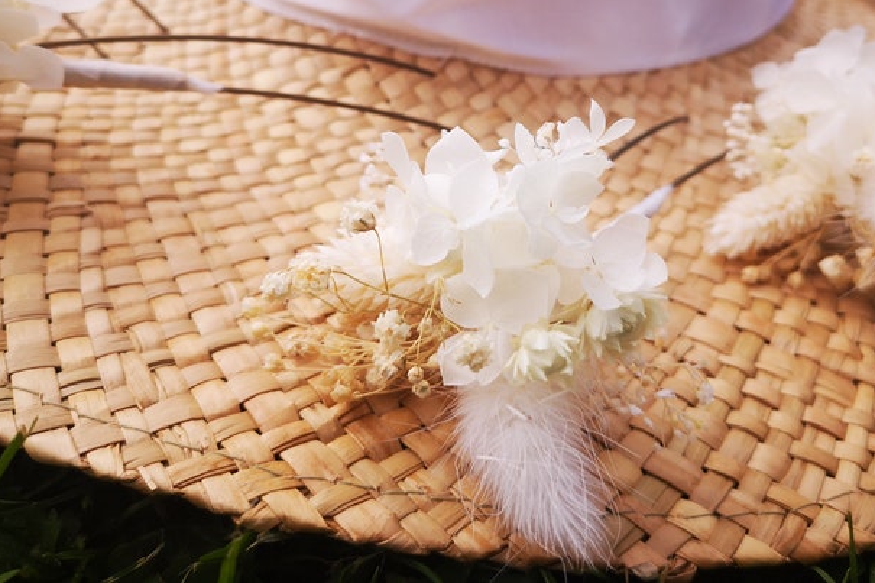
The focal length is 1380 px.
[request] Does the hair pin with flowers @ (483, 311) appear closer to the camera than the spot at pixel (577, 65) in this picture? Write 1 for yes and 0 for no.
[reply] 1
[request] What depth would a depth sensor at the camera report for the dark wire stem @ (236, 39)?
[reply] 32.2cm, roughly.
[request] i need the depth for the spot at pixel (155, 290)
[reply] Looks like 27.5cm.
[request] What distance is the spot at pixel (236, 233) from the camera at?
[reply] Roughly 29.3cm from the viewpoint.
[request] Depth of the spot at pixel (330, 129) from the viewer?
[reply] The depth is 32.7cm.
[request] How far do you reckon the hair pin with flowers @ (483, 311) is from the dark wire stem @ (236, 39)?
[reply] It's about 11.1cm.
